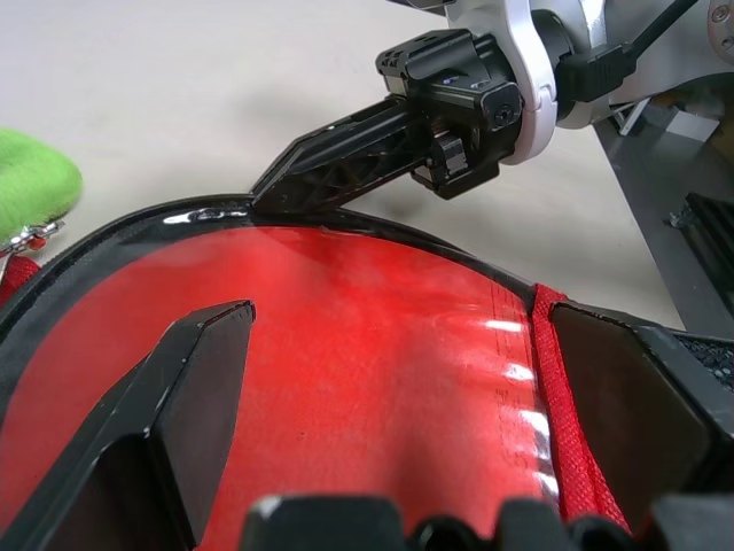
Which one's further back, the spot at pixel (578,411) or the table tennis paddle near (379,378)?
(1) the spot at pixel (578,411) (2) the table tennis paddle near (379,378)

(2)

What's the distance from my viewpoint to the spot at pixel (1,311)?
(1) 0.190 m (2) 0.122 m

(2)

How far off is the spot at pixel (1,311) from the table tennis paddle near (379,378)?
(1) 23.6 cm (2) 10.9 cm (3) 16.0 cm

(2)

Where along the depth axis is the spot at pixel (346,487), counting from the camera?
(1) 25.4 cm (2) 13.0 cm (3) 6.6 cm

(2)

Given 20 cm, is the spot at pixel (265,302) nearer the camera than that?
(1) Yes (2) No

(1)

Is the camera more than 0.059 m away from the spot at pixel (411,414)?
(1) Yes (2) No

(1)

